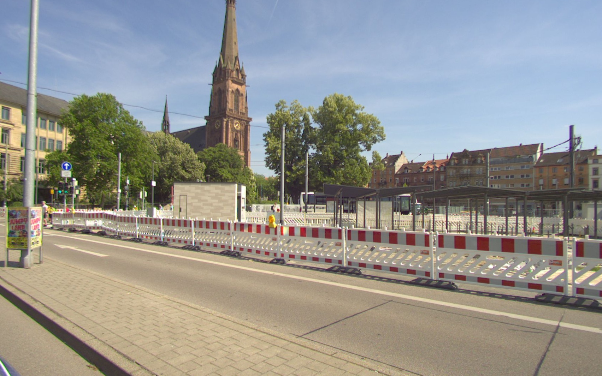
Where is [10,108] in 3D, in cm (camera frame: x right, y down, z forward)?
(-5267, -1405, 6191)

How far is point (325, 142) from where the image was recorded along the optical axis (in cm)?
5776

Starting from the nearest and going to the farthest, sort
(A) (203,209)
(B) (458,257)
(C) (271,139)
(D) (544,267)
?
(D) (544,267) < (B) (458,257) < (A) (203,209) < (C) (271,139)

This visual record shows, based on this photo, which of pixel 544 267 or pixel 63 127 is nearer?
pixel 544 267

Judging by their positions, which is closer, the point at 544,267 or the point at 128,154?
the point at 544,267

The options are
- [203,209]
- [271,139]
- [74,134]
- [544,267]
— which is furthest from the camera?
[74,134]

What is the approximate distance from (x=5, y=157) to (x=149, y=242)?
6632cm

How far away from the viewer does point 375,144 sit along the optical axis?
60.0 metres

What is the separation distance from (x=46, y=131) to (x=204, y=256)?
76663 mm

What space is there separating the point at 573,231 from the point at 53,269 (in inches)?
1096

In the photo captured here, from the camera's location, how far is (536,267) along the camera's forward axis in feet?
32.6

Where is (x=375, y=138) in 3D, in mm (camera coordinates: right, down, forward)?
(12334, -7975, 59705)

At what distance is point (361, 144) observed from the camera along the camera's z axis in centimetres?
5983

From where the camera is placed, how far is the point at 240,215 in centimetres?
2131

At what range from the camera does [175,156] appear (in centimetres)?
7078

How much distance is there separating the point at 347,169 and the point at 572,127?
1353 inches

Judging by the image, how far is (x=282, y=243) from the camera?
17254mm

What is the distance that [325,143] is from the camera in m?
57.6

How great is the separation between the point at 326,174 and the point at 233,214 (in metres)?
42.2

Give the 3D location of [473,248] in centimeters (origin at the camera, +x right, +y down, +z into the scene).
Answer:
(330, 113, 688)

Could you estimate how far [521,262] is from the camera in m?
9.84

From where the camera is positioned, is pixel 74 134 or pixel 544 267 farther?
pixel 74 134

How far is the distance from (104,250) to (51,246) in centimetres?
259
